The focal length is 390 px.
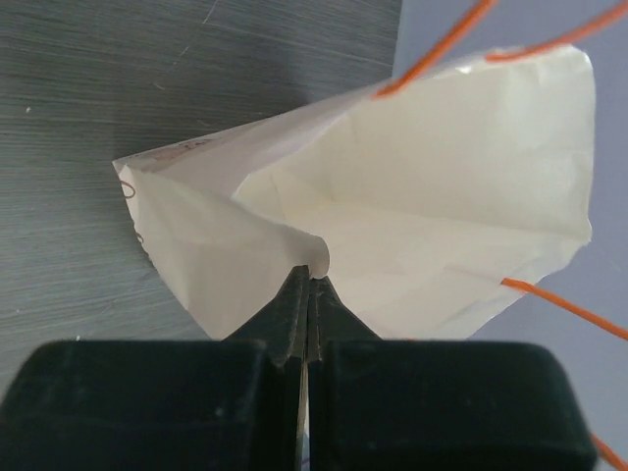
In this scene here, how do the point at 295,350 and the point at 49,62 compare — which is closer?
the point at 295,350

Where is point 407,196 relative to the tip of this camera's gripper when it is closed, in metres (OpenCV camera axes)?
(0.094, -0.056, 0.233)

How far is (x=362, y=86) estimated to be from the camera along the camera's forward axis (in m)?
0.455

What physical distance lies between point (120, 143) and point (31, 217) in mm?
88

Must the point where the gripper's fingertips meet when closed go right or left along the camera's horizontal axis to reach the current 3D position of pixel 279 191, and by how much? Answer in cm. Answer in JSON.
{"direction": "left", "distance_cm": 3.4}

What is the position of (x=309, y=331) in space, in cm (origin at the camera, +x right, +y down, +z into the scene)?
(-0.1, 2.2, 8.9)

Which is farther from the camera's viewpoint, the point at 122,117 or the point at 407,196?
the point at 407,196

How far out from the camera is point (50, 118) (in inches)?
11.22

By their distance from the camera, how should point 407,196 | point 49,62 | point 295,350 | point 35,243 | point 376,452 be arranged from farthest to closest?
point 407,196 > point 35,243 > point 49,62 > point 295,350 > point 376,452

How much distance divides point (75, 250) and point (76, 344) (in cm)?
33.7

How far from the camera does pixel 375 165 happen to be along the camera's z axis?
0.380m

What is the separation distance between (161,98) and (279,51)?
0.127 meters

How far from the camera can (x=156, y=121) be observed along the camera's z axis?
33.0cm

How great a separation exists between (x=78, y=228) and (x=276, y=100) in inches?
8.61

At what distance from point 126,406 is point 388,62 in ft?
1.656

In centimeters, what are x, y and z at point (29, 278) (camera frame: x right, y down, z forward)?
(-23.0, 3.5, 30.5)

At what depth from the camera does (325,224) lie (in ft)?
1.293

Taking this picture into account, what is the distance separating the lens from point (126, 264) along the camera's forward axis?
348mm

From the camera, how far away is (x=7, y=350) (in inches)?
12.19

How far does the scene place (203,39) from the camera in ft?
1.097

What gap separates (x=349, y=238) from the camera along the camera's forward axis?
1.223 feet

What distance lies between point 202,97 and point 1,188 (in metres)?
0.172

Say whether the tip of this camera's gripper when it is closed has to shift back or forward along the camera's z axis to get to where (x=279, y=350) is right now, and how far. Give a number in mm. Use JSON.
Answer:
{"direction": "back", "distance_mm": 76}

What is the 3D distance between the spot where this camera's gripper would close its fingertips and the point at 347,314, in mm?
52

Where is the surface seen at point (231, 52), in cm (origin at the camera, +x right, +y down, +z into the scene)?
(-7.8, -16.8, 35.2)

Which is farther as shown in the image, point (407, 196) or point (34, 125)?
point (407, 196)

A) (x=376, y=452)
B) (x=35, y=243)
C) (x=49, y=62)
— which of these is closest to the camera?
(x=376, y=452)
